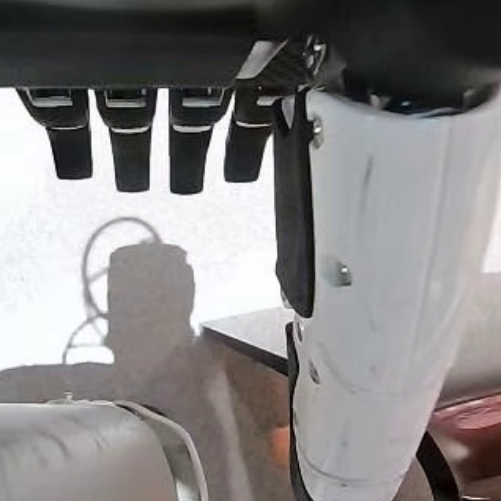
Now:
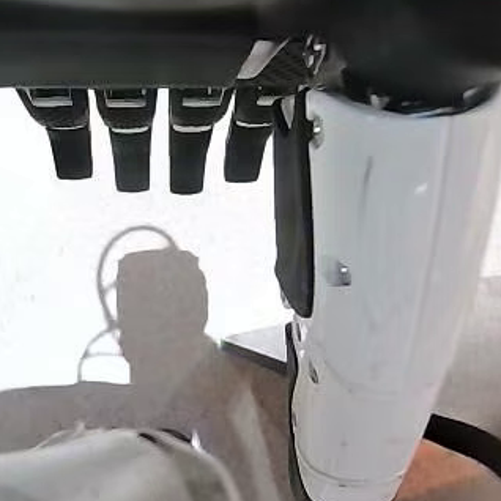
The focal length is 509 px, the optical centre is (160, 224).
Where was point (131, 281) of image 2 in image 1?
[120, 273]
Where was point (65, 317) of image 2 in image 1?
[52, 299]
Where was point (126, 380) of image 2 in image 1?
[109, 359]
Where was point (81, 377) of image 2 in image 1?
[66, 355]
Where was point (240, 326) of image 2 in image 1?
[217, 313]
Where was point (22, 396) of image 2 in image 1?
[10, 371]
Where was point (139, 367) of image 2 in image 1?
[121, 348]
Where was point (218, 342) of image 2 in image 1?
[196, 327]
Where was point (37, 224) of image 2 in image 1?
[28, 209]
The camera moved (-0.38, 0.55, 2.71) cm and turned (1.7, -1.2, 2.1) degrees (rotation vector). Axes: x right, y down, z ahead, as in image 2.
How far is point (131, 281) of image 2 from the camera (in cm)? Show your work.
Match in image 1: (120, 273)
Lens distortion: small
With the camera's turn undone = (120, 273) rotated by (-1.7, 1.2, -2.1) degrees = (133, 289)
Disparity in y = 289 - 281 = 8 px, too small to triangulate
Depth by eye ≈ 50.8 cm
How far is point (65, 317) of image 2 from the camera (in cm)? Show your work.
Match in image 1: (52, 299)
Lens distortion: small
With the camera's turn undone = (52, 299) rotated by (-1.7, 1.2, -2.1) degrees = (66, 318)
Disparity in x = 66 - 65 = 1 px, too small to triangulate
Depth by eye ≈ 49.7 cm
